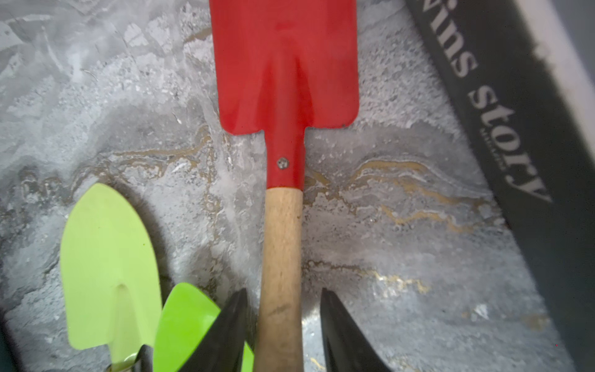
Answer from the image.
If the red shovel located at (286, 44) should be pushed away from the bright green shovel located at (108, 265), do the fingers go on its left or right side in the camera image?
A) left
B) right

A

If someone at the camera is told to take the leftmost of the two, which do they pick, the bright green shovel located at (108, 265) or the red shovel located at (286, 44)?
A) the red shovel
B) the bright green shovel

B

